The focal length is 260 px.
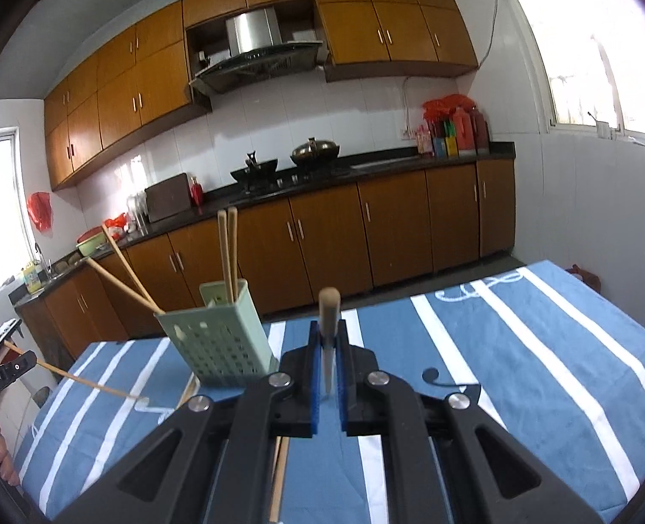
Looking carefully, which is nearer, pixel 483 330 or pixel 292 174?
pixel 483 330

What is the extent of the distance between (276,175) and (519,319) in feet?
5.355

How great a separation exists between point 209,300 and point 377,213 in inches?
48.16

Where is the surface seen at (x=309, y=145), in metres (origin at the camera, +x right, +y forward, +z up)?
(-0.083, 1.467, 0.700)

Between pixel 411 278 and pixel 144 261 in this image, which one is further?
pixel 411 278

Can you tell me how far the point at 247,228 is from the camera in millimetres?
1389

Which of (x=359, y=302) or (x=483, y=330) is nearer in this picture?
(x=483, y=330)

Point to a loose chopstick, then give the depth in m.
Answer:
(280,476), 0.198 m

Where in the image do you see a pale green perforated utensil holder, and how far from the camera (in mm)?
(218, 344), 304 mm

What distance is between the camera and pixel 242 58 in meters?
1.126

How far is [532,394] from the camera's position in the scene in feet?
0.665

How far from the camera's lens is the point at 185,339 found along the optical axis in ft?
0.991

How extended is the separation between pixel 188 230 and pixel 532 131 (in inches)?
86.39

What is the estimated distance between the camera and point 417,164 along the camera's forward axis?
4.468 feet

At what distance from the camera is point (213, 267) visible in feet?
4.768

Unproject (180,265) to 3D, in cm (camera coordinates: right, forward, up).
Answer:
(-86.7, 142.5, -1.9)

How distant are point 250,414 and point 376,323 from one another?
377 millimetres

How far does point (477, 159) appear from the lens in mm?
1339

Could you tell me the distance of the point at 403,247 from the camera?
1518 millimetres
